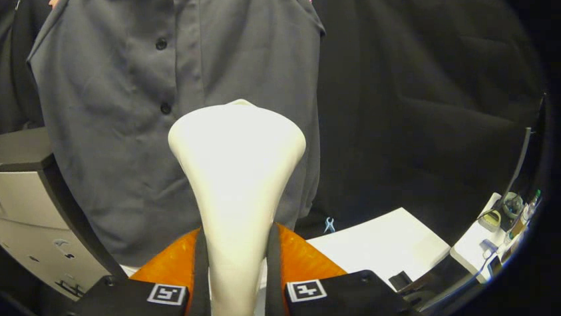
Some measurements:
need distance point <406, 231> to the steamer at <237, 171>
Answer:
90.5cm
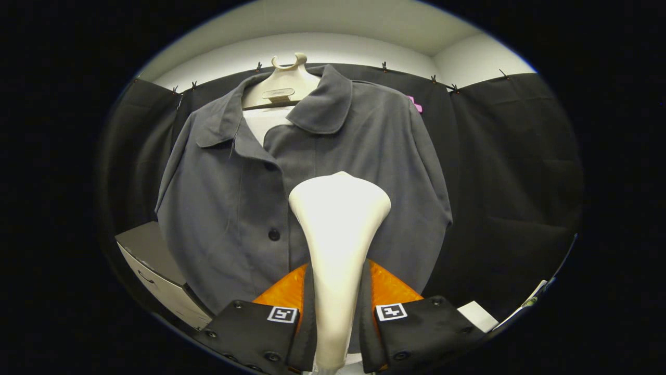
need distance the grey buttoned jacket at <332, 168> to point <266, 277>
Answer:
19.3cm
